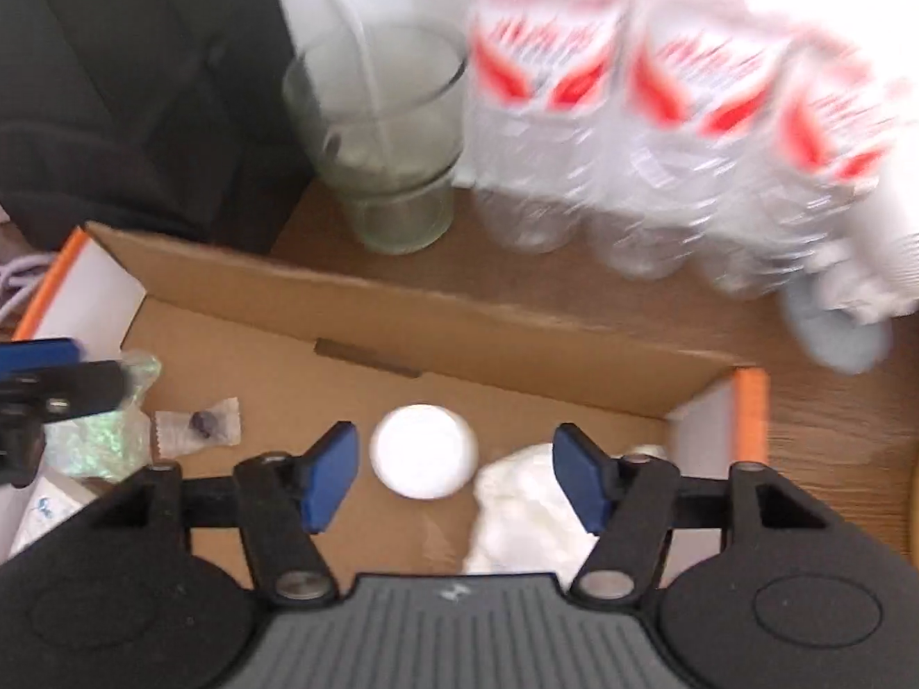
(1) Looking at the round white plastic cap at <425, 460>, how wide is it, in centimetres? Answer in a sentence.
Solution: Edge to edge, the round white plastic cap at <425, 460> spans 4.7cm.
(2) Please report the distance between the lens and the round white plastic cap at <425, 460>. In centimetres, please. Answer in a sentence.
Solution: The round white plastic cap at <425, 460> appears at a camera distance of 21.4cm.
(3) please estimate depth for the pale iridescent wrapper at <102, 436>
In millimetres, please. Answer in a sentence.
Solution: Seen from the camera, the pale iridescent wrapper at <102, 436> lies at a depth of 188mm.
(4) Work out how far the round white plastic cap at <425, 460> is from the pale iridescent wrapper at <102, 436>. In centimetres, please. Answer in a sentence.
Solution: The real-world distance between the round white plastic cap at <425, 460> and the pale iridescent wrapper at <102, 436> is approximately 14.9cm.
